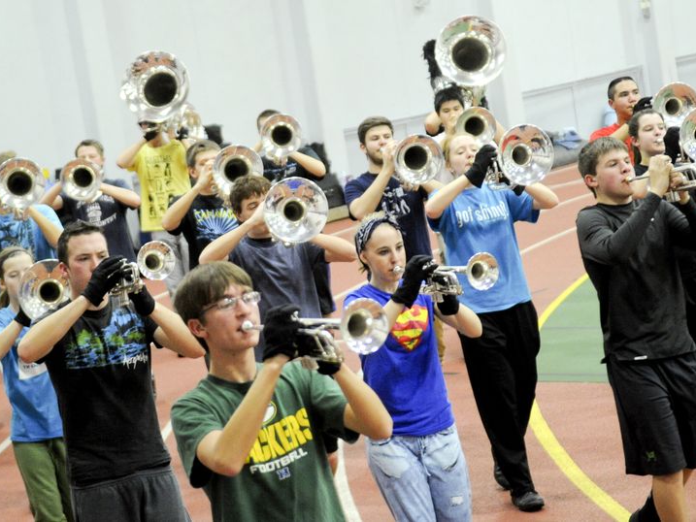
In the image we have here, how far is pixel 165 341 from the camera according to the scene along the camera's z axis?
5094mm

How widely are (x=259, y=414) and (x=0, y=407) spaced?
26.1ft

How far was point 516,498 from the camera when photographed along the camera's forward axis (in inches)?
260

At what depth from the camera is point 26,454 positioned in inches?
248

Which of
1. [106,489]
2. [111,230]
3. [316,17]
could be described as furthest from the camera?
[316,17]

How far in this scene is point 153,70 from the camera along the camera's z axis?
712 centimetres

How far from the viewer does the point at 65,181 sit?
7.63 metres

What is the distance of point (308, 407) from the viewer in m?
3.85

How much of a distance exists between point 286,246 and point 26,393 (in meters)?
1.69

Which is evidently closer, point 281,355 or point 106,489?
point 281,355

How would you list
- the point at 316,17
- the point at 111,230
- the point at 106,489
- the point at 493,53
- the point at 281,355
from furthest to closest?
1. the point at 316,17
2. the point at 111,230
3. the point at 493,53
4. the point at 106,489
5. the point at 281,355

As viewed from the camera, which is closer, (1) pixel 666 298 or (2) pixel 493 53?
(1) pixel 666 298

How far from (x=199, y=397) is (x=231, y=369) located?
0.46 feet

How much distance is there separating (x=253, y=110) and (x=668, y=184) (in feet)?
54.8

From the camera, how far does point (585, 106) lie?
26412 millimetres

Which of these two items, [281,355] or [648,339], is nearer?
[281,355]

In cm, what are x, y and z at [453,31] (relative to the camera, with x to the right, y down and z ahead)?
(72, -157, 779)

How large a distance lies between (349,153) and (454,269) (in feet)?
60.6

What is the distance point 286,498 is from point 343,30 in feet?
65.6

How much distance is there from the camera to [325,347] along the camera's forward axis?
11.2 ft

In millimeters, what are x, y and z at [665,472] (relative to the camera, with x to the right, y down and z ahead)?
(1503, 1000, 5384)

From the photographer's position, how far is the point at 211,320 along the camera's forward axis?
149 inches

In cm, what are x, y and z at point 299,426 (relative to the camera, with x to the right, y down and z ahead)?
(-16, 55, 379)
